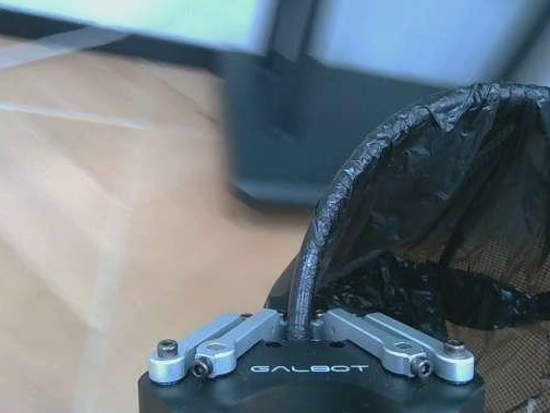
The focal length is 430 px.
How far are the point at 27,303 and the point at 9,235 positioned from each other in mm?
107

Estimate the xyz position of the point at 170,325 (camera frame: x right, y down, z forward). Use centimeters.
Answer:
(-12.4, 14.1, 50.9)

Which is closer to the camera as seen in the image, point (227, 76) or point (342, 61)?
point (227, 76)

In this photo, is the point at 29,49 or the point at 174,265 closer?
the point at 174,265

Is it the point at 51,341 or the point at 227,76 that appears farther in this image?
the point at 227,76

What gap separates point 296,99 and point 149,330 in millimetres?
381

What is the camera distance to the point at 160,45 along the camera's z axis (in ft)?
2.92

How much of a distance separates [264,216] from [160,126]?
0.26 metres

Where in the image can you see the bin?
[448, 220]

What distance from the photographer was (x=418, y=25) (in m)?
0.93

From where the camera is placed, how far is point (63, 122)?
71.5cm

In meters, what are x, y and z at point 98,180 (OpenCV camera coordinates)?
(-0.266, -0.039, 0.646)

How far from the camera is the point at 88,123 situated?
73.0cm

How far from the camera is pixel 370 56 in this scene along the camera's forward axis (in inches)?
38.07

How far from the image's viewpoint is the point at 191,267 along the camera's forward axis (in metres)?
0.57

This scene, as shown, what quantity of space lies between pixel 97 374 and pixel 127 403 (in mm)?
47

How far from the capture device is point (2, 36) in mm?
837

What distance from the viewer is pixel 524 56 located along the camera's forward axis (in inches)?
34.51
